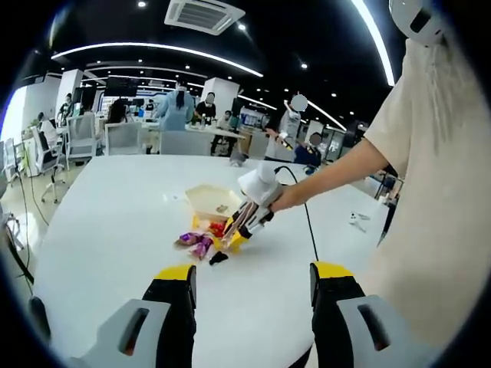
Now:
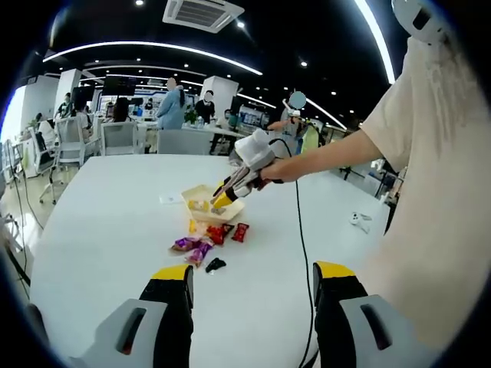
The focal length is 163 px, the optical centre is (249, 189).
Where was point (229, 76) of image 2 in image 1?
[229, 77]
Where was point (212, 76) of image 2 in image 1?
[213, 77]
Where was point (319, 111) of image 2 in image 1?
[320, 113]
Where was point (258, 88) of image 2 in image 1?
[258, 90]
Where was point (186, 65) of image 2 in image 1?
[187, 67]
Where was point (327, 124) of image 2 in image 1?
[328, 126]
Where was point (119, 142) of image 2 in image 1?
[123, 142]
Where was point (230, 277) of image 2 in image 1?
[233, 274]
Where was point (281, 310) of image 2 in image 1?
[281, 301]
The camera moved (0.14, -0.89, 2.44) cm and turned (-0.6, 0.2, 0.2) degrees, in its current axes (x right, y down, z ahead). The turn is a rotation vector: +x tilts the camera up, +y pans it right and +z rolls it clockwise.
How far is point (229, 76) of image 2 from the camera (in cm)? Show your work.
Same point in image 1: (229, 77)
Lens distortion: too large to triangulate
Depth by eye ≈ 472.4 cm
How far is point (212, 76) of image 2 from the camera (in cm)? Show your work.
Same point in image 1: (213, 77)
Lens distortion: too large to triangulate
Depth by eye ≈ 455.1 cm
